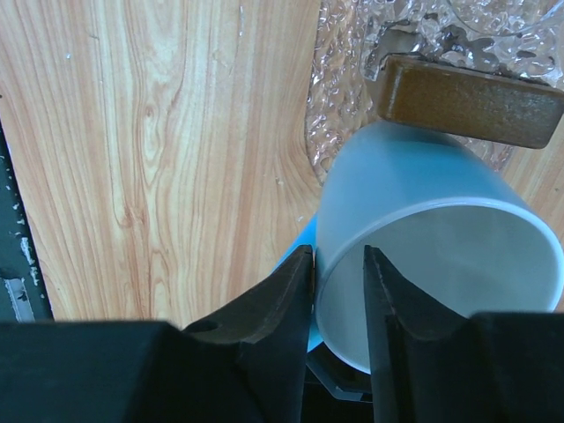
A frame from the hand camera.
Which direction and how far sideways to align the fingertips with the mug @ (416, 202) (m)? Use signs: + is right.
0.03
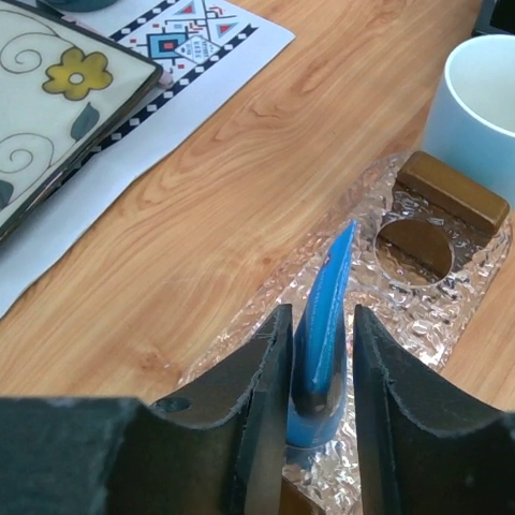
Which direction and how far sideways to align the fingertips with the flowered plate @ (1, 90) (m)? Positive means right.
-0.23
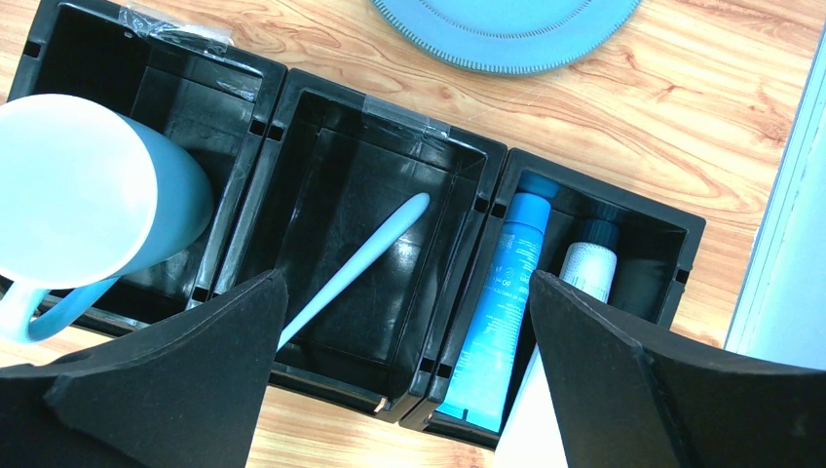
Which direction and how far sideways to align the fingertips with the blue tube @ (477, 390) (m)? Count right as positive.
0.05
